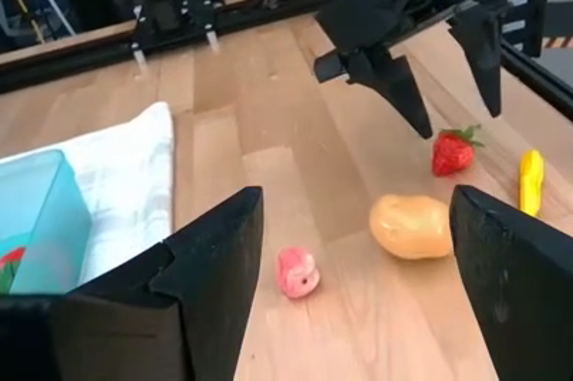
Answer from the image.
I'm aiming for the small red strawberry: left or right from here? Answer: right
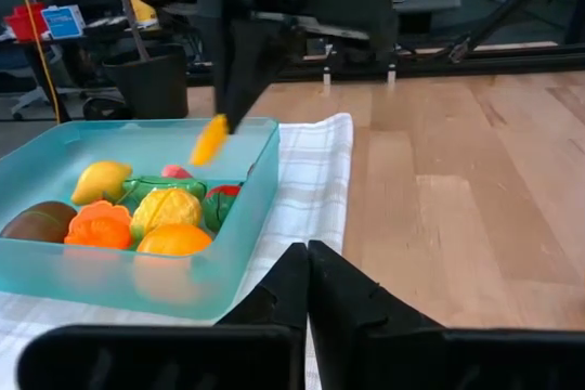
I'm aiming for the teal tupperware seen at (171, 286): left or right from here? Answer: left
